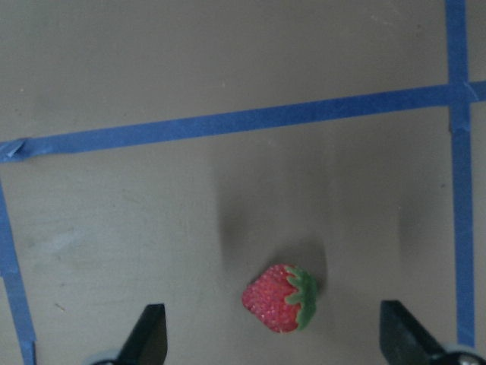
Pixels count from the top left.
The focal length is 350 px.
Measure the sideways offset of the strawberry from the jaws. I need it in mm. Number only. Count right as positive.
+5
From the gripper's perspective, how far above or below its aim is the strawberry, in mm? Number only. Positive means up.
+5
